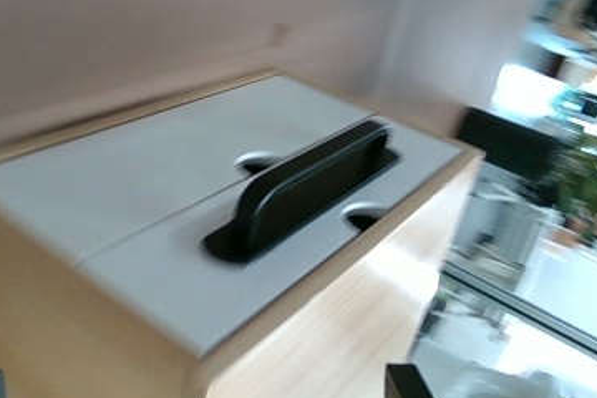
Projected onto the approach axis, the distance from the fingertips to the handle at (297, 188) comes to 0.203m.
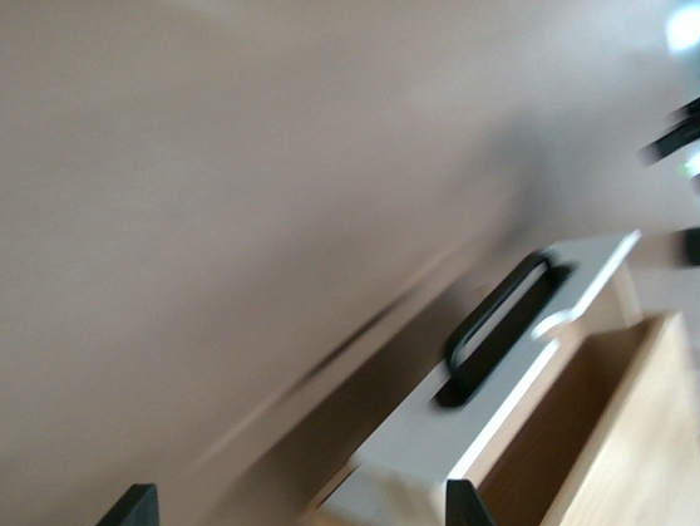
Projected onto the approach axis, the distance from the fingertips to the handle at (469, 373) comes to 0.179m.
